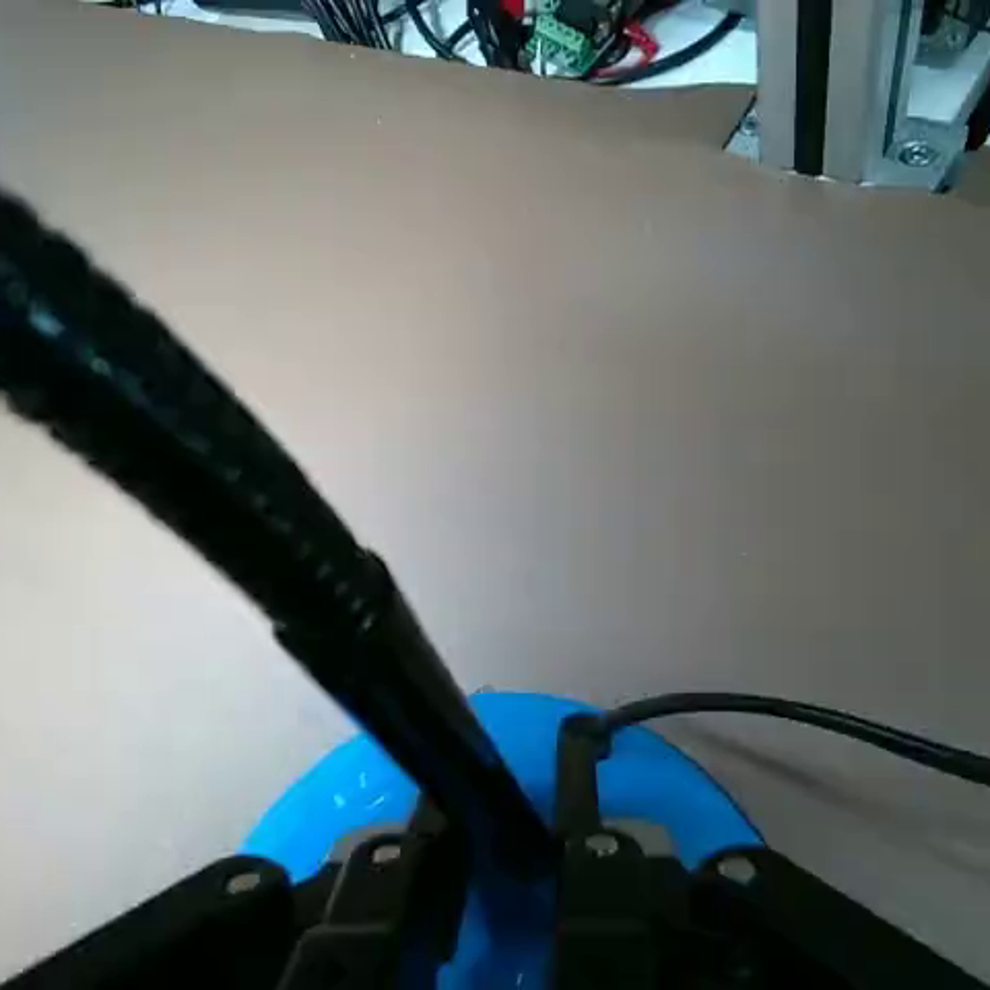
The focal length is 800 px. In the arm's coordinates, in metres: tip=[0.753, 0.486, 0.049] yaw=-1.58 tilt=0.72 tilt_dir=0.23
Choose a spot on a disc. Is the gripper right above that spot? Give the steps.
Disc: at (673, 793)
Spot straight below the gripper: (524, 778)
Gap right in the picture ≈ 0.026 m
Gap up in the picture ≈ 0.001 m
Picture right, in the arm's axes = (cos(yaw), sin(yaw)) = (cos(-1.58), sin(-1.58)) = (-0.009, -1.000)
Picture up, in the arm's axes = (-sin(yaw), cos(yaw)) = (1.000, -0.009)
Move = gap right · picture right + gap up · picture up = 0.026 · (-0.009, -1.000) + 0.001 · (1.000, -0.009) = (0.001, -0.026) m
Target = tip + move = (0.753, 0.486) + (0.001, -0.026) = (0.754, 0.460) m
Distance to move = √(0.001² + (-0.026)²) = 0.026 m
Lined up (within 0.02 m)? 0.026 ≥ 0.02, so no
